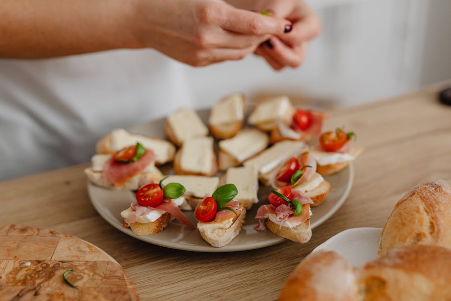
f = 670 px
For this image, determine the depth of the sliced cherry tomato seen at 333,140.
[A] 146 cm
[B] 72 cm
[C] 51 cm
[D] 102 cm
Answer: B
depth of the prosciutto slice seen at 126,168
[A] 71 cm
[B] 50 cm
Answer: A
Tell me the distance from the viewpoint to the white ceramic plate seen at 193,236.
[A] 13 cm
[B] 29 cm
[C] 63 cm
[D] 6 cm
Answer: C
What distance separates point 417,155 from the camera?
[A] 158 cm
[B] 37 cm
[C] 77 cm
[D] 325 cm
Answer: C
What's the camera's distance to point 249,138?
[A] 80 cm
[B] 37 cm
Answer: A
